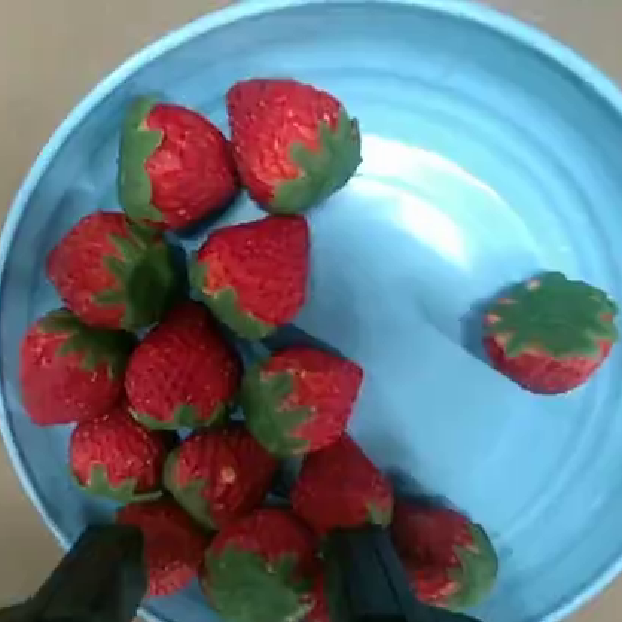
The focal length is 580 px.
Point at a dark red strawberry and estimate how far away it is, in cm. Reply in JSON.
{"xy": [296, 145], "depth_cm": 13.5}
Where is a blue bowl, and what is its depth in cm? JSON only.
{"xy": [512, 167], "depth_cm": 15.4}
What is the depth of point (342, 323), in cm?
17.4
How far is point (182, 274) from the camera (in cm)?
16.4
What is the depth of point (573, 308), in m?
0.14
